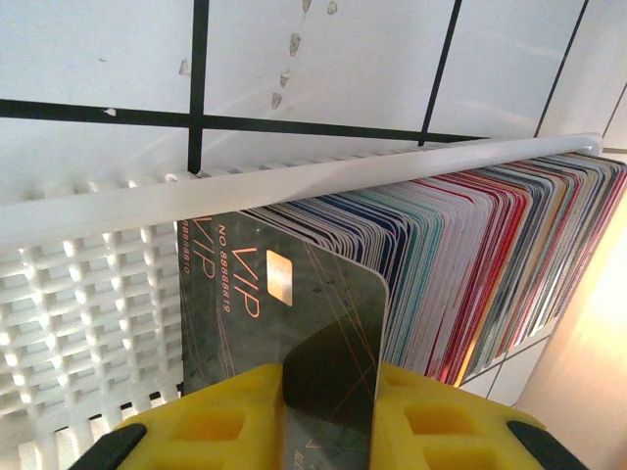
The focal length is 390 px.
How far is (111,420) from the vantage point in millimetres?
130

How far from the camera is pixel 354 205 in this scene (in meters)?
0.097

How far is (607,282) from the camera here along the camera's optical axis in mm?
399

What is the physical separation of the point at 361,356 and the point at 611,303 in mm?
454

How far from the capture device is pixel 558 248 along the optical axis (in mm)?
157

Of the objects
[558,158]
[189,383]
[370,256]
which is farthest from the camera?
[558,158]

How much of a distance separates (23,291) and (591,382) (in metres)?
0.520

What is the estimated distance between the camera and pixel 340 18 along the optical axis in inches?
4.79

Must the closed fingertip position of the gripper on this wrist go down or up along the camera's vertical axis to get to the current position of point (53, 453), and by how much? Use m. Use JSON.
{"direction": "down", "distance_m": 0.035}

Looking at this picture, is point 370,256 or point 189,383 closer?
point 370,256

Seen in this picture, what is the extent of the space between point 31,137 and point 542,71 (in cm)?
22.4

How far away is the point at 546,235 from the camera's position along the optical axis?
0.142m

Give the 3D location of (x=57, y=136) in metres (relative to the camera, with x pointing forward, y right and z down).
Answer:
(0.092, -0.061, -0.025)

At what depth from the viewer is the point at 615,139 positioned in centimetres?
29.3

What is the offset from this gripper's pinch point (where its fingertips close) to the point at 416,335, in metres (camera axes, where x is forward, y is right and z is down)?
(0.022, 0.029, -0.006)

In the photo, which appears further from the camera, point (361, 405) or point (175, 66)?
point (175, 66)

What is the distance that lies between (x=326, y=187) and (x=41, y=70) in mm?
69

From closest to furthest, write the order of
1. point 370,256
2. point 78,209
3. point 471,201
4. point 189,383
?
point 78,209, point 370,256, point 471,201, point 189,383

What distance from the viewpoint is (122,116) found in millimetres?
98

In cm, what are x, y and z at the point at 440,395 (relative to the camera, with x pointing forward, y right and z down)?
(7.1, 2.3, 2.9)

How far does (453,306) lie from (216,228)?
0.077m

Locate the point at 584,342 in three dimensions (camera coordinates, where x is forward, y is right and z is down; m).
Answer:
(0.422, 0.299, 0.114)

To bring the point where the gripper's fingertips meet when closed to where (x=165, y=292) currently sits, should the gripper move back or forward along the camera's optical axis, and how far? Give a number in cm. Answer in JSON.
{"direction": "forward", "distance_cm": 2.9}

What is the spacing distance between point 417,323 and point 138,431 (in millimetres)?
77

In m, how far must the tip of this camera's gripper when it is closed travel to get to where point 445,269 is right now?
0.046

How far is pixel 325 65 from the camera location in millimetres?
126

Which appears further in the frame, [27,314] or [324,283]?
[27,314]
